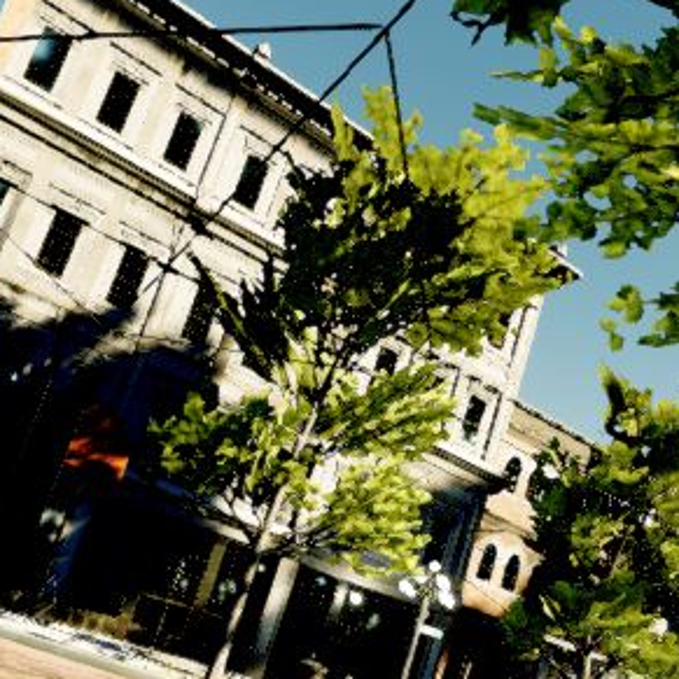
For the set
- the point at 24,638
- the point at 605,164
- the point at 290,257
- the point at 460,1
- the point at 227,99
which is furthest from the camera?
the point at 227,99

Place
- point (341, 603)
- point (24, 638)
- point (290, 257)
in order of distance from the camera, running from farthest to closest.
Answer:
point (341, 603), point (290, 257), point (24, 638)

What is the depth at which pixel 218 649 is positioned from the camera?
13.4 m

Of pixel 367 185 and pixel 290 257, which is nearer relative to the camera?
pixel 367 185

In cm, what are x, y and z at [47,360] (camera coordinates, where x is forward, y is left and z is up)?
(1656, 632, -58)

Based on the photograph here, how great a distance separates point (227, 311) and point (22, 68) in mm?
7508

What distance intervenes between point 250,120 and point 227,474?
408 inches

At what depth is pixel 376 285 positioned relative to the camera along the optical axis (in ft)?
47.3

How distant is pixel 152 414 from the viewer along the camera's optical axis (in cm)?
1754

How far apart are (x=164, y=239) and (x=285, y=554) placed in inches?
315

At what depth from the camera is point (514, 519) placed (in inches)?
860

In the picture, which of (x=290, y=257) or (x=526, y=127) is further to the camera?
(x=290, y=257)

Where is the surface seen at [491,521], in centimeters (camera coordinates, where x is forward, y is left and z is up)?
(2138, -449, -543)

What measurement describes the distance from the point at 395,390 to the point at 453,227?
3.96 m

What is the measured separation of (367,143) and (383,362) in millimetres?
5715

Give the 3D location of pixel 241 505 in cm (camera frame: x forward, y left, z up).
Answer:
(1784, 240, -411)

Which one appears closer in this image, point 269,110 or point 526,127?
point 526,127

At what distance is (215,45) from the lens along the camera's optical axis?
1970 cm

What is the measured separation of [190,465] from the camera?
14.4m

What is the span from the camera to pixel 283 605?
1746cm

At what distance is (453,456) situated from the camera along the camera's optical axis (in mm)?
20477

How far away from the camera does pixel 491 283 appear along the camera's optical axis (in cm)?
1377

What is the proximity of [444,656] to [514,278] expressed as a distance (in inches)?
463
